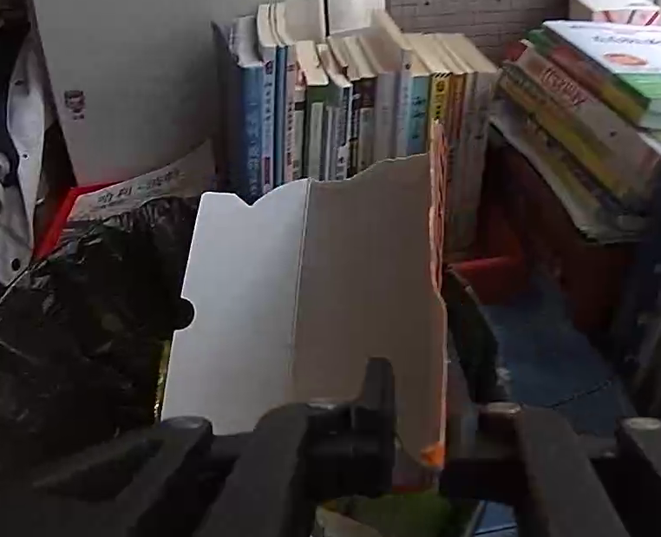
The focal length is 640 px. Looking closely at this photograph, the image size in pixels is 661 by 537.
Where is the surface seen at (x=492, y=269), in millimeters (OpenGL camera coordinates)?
(158, -1, -622)

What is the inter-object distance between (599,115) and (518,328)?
21.9 cm

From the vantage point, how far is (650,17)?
658 mm

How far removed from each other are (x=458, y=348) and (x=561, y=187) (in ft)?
1.008

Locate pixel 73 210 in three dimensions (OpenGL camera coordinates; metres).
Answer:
(-0.331, 0.069, -0.782)

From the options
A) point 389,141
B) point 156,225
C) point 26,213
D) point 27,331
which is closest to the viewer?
point 27,331

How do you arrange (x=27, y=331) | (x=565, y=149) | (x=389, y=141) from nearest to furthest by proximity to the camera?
(x=27, y=331)
(x=565, y=149)
(x=389, y=141)

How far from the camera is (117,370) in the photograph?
0.402m

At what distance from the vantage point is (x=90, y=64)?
28.82 inches

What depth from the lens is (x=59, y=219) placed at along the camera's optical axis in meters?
0.757

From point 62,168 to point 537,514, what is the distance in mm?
865

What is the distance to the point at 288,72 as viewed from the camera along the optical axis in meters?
0.567

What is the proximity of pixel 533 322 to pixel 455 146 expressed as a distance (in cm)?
19.9

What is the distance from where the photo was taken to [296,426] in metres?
0.091

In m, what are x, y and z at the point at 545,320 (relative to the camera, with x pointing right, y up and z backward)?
(0.205, -0.052, -0.597)

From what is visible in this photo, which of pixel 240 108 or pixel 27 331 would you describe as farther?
pixel 240 108

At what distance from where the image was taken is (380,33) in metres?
0.671

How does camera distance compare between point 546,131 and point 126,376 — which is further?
point 546,131

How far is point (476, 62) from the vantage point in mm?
627

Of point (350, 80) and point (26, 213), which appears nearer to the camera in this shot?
point (350, 80)

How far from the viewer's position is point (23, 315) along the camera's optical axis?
334 millimetres

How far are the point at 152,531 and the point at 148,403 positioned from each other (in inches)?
14.58

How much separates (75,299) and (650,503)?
0.352 metres
